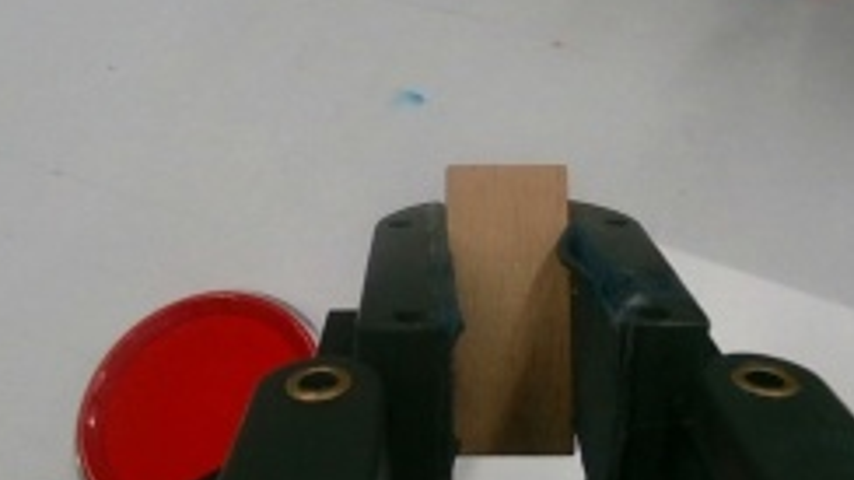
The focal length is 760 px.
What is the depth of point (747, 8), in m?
0.29
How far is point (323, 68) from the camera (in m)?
0.30
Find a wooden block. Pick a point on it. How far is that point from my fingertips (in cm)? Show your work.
Where the fingertips would meet: pixel (496, 286), depth ≈ 10.8 cm
Wooden block: pixel (509, 303), depth ≈ 10.2 cm
Forward = object depth - fingertip depth = 10.2 - 10.8 = -0.6 cm
Right of the fingertips ≈ 0.2 cm
Down from the fingertips ≈ 0.2 cm
Total distance = √(forward² + right² + down²) = √((-0.6)² + 0.2² + 0.2²) = 0.7 cm
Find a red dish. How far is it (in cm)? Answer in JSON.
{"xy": [183, 390], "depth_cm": 22.8}
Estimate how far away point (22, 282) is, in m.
0.27
